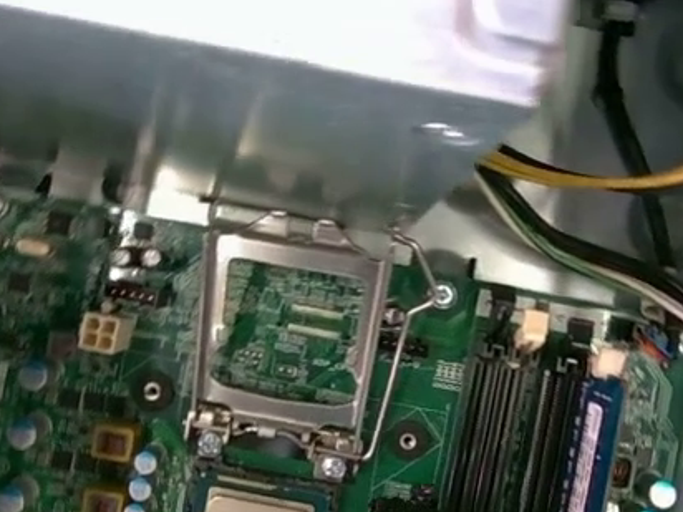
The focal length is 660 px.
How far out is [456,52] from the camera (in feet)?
0.164

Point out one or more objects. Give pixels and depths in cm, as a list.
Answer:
- memory stick (584, 466): 16.8 cm
- green motherboard (2, 406): 19.3 cm

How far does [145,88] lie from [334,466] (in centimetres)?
14.2

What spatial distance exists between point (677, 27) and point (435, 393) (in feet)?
0.455

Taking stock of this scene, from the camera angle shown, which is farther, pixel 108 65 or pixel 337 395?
pixel 337 395

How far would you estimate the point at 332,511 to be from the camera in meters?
0.186

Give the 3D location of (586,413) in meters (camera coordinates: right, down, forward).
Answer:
(0.067, 0.043, 0.175)

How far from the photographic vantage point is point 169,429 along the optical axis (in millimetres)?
191

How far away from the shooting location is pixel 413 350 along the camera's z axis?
0.185 m

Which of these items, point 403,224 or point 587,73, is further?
point 587,73

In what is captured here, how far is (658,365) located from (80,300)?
171 mm

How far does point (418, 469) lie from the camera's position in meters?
0.189

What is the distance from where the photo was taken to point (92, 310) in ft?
0.632

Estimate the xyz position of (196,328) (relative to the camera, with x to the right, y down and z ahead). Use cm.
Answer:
(-4.2, 2.1, 19.2)

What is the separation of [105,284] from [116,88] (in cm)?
12.1

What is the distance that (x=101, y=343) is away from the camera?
0.596ft

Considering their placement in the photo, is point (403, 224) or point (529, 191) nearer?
point (403, 224)

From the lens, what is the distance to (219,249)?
6.61 inches
